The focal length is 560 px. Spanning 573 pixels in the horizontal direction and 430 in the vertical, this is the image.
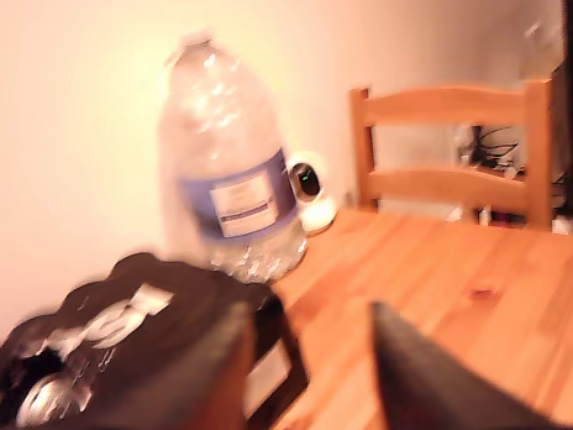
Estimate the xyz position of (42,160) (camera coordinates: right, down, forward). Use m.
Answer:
(-0.281, -0.063, 0.645)

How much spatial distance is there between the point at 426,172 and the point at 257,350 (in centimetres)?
51.2

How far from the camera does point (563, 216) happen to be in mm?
1399

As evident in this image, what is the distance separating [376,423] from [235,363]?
0.452m

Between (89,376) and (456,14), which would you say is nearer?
(89,376)

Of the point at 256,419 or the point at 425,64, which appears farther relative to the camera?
the point at 425,64

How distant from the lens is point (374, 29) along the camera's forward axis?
109.0 centimetres

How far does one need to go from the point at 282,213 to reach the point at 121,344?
30.3 centimetres

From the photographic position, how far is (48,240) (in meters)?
0.664

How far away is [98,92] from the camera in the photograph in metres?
0.681

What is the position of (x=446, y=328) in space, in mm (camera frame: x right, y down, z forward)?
(176, 124, 618)

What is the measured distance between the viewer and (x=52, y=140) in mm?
650

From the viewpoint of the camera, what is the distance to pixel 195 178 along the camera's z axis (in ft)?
2.367

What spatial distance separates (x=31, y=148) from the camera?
634 millimetres

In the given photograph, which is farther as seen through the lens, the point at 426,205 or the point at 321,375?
the point at 426,205

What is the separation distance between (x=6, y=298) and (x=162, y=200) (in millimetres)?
227

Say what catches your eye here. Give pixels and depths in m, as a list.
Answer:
- wooden chair (447, 146): 1.427 m

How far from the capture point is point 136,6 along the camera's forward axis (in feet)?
2.307
